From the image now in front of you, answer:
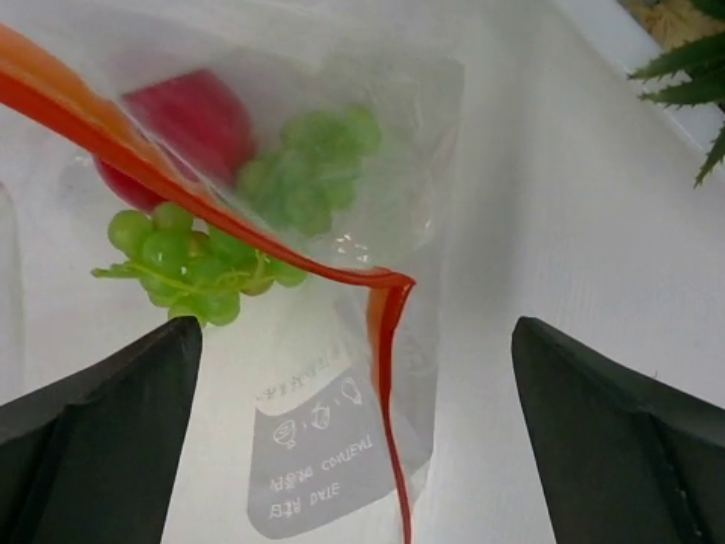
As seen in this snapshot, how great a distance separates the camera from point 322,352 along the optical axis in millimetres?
330

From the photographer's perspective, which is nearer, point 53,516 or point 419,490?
point 53,516

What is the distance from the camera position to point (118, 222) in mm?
255

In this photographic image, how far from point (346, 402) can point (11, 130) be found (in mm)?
245

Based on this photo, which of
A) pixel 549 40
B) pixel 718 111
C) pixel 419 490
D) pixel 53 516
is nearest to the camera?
pixel 53 516

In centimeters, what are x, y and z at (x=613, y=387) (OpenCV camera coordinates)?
(4.1, 1.9, 9.7)

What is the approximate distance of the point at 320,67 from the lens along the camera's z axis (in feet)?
1.037

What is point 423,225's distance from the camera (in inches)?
12.58

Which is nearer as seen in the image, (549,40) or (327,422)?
(549,40)

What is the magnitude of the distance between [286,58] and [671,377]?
0.269 metres

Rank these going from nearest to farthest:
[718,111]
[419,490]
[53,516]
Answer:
[53,516], [718,111], [419,490]

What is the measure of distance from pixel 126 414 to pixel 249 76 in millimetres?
253

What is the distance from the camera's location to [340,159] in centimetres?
30.7

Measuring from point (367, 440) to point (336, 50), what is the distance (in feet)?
0.703

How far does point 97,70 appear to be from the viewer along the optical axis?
0.318m

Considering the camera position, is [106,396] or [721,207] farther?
[721,207]

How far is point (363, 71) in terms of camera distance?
315 mm

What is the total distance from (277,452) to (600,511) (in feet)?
0.861

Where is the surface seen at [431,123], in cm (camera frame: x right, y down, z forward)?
(3.7, -8.0, 31.4)

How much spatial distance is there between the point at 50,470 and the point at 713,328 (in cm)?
32.7

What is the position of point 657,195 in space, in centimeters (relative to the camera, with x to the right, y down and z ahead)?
(15.5, -4.0, 30.9)

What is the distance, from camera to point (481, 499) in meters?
0.330

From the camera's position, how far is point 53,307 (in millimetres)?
339
